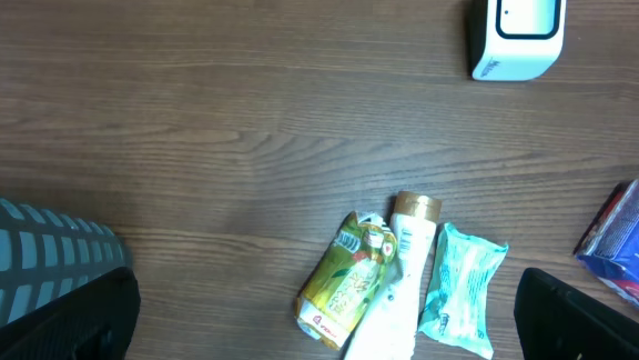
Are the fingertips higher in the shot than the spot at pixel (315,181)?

No.

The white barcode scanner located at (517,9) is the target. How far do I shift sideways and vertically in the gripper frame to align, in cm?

Right: 22.1 cm and up: 4.9 cm.

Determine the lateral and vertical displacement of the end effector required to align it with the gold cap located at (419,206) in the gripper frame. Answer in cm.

Right: 10.3 cm and down: 13.4 cm.

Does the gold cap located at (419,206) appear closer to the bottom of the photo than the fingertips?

No.

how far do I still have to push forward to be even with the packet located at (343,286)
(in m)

0.200 m.

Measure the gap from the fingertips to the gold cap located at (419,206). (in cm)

29.8 cm.

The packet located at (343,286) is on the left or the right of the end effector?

Right.

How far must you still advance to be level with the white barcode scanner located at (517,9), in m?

0.366 m.

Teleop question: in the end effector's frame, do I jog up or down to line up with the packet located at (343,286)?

Down.

